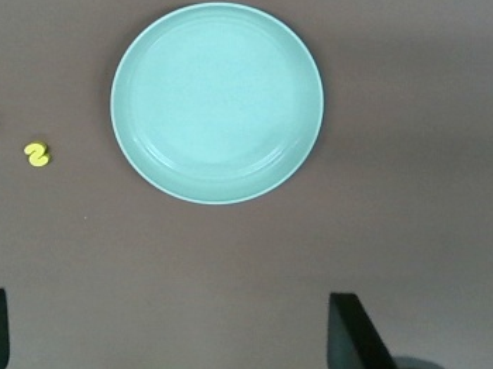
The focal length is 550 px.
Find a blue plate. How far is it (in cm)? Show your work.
Pixel: (216, 89)
Endpoints: (111, 103), (323, 103)
Apparent span = 323 - 111 = 212 px
Actual span: about 19.7 cm
Depth = focal length * actual span / apparent span = 550 * 19.7 / 212 = 51.1 cm
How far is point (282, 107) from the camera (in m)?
0.529
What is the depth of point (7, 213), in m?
0.571
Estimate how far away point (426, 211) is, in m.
0.569
